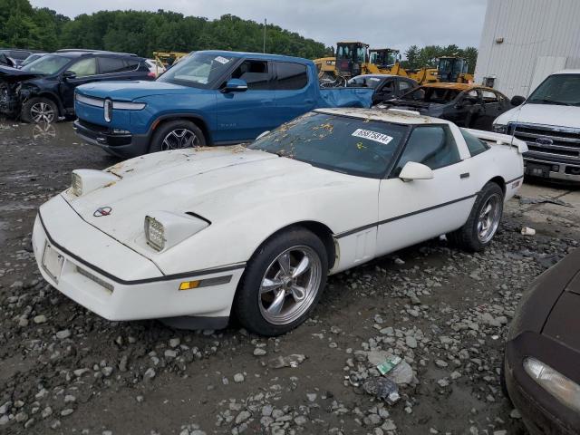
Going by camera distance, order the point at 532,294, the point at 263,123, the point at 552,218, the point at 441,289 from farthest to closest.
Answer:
the point at 263,123, the point at 552,218, the point at 441,289, the point at 532,294

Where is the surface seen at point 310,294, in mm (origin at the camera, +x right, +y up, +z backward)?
(134, -508, -3082)

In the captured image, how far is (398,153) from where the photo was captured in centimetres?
358

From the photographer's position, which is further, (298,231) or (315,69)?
(315,69)

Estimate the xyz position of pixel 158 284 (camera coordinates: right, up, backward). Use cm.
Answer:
(-66, -33, -236)

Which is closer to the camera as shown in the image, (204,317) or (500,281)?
(204,317)

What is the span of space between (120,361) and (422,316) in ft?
6.58

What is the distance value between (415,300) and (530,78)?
14.6m

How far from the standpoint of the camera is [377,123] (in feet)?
12.7

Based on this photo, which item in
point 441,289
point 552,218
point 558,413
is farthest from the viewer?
point 552,218

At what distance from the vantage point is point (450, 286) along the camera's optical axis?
380 centimetres

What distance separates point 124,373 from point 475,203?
10.7ft

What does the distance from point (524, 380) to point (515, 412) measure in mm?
670

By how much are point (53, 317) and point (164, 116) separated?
3.72 m

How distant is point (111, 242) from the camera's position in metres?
2.57

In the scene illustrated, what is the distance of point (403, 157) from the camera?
11.8 ft

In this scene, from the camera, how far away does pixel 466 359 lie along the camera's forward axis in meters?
2.86

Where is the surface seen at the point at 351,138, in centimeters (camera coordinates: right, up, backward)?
(49, 64, -378)

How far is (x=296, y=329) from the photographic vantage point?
3.03 m

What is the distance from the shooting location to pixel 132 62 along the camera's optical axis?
10852mm

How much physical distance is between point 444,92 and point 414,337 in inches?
346

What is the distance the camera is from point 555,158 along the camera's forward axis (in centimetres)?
712

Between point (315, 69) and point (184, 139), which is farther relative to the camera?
point (315, 69)
